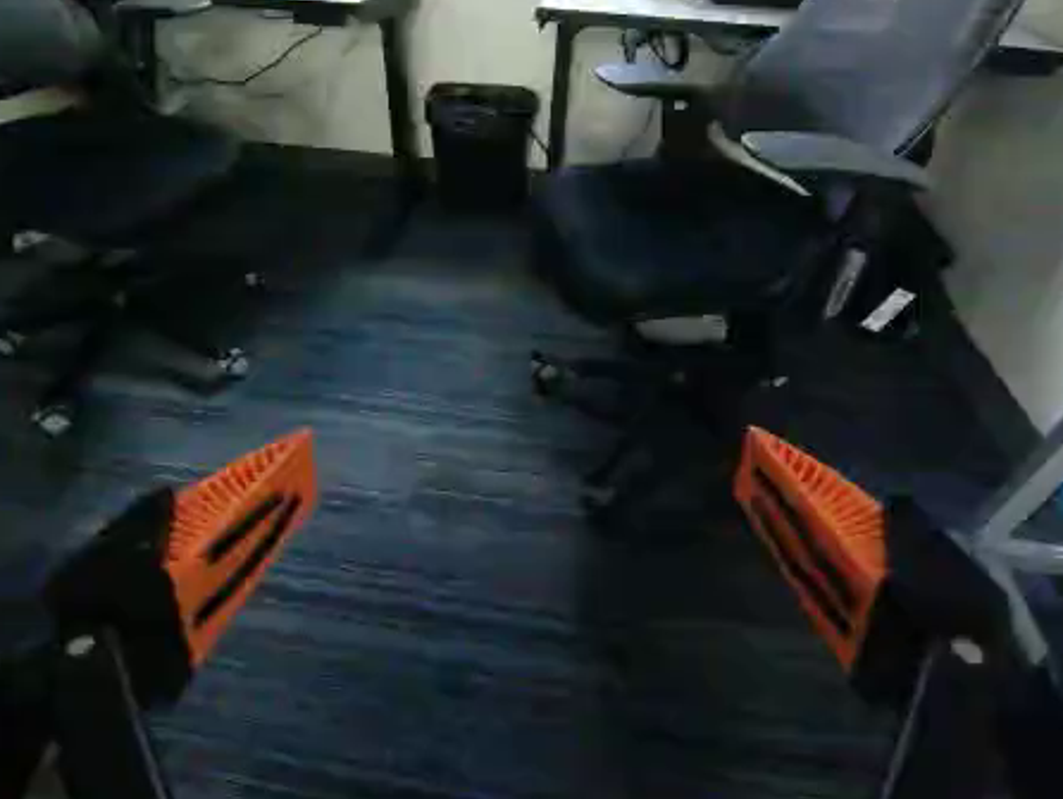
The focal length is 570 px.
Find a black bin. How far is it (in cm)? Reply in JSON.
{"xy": [480, 122], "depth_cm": 189.8}
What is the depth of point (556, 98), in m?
1.914
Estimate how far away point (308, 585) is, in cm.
102.1
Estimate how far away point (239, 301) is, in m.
1.648
